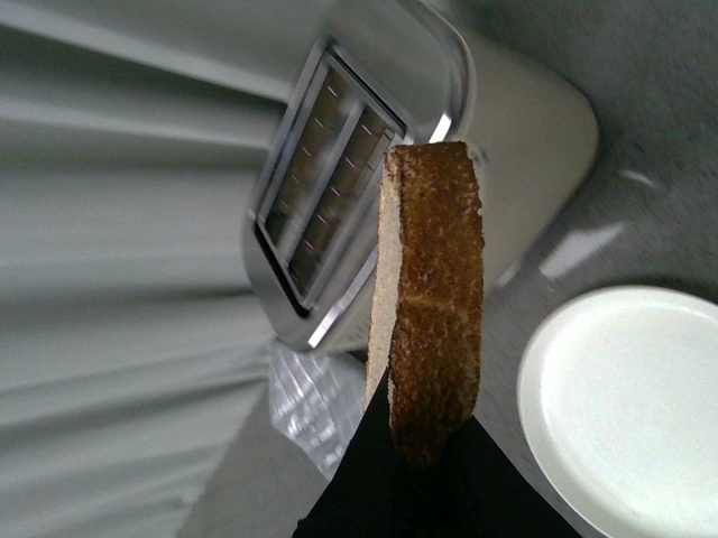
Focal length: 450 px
**Can you tell how far point column 315, row 365 is from the camera?**
That's 22.7 in.

**Given 2 in, is point column 431, row 269 nearer the camera than that?**
No.

**From where the camera stands, is point column 189, row 295 or point column 324, row 253 closer?**
Point column 324, row 253 is the nearer one.

**What's the spatial distance between point column 219, row 202 and point column 431, row 269?**
Just about 15.6 in.

**Guess how far point column 574, row 466 is from the lens.**
Approximately 14.0 in.

**Can you measure point column 574, row 466 to point column 324, row 253?**
Roughly 10.4 in in a straight line.

**For this image, determine the depth of point column 219, row 202.**
It's about 17.2 in away.

**Estimate how far from the lens point column 631, row 178 is.**
I'd say 12.7 in.

